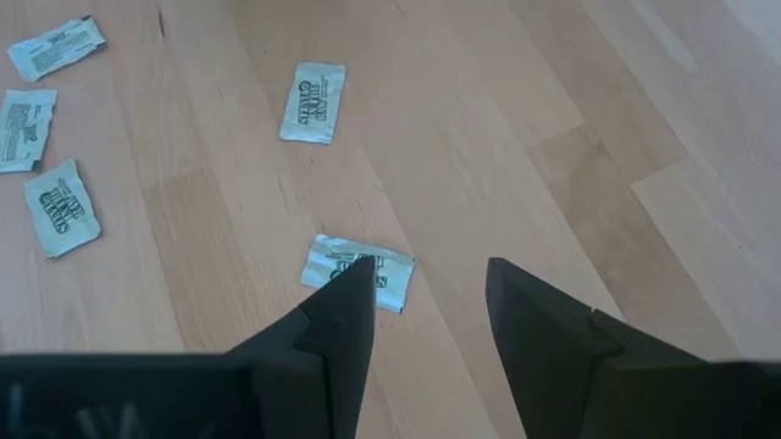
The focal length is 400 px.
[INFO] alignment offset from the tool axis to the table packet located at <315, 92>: 62 millimeters left / 42 millimeters up
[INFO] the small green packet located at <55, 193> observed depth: 247 millimeters
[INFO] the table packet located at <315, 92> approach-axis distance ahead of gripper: 189 millimeters
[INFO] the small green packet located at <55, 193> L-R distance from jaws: 222 millimeters left
